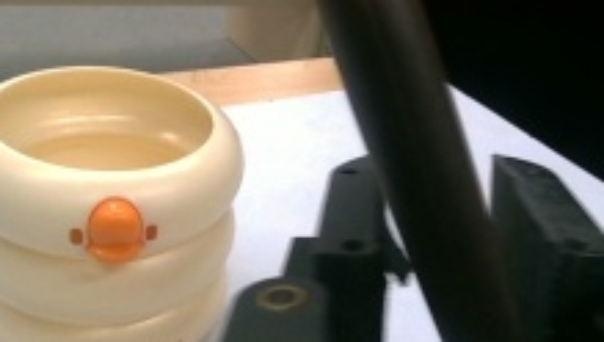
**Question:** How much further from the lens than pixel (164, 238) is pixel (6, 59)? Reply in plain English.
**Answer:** Around 173.9 centimeters, I think.

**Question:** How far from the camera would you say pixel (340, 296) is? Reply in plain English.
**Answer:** 8.3 centimeters.

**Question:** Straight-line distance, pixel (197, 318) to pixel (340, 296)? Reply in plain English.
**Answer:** 18.4 centimeters or so.

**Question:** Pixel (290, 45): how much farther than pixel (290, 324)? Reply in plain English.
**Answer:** Looks like 193.8 centimeters.

